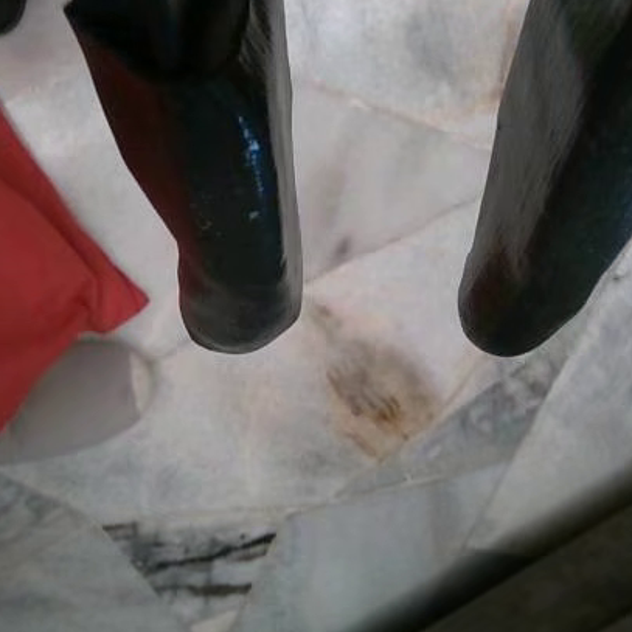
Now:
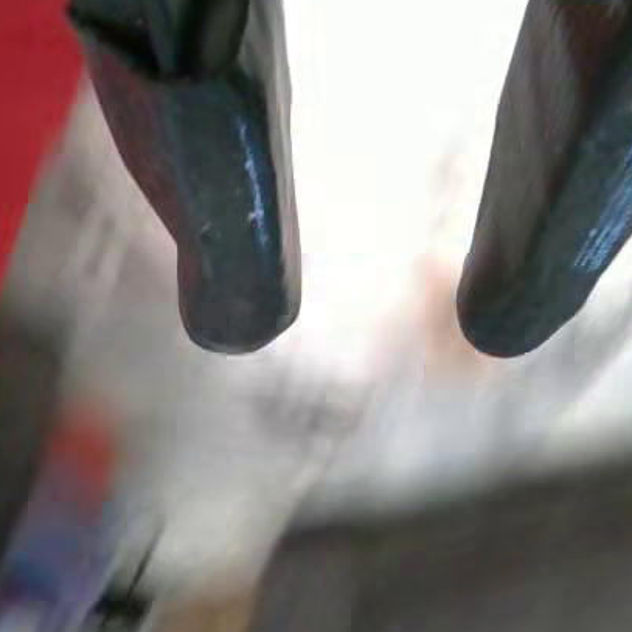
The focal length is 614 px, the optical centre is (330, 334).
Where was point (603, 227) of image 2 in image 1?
on the gripper
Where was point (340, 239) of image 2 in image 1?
hidden
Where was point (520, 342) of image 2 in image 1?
on the gripper
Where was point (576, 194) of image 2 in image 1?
on the gripper
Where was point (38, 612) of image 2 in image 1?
out of view
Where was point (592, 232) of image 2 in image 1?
on the gripper
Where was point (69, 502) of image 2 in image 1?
out of view
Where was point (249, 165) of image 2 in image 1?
on the gripper
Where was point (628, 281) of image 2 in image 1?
hidden
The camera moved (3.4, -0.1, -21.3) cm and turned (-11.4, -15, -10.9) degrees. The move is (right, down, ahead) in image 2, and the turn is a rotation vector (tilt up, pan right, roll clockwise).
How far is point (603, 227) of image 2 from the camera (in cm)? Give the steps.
Match in image 1: it moves with the camera, so can't triangulate
Estimated depth ≈ 6.4 cm
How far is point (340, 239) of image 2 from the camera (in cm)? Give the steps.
Match in image 1: hidden, so can't triangulate
Estimated depth ≈ 84.2 cm
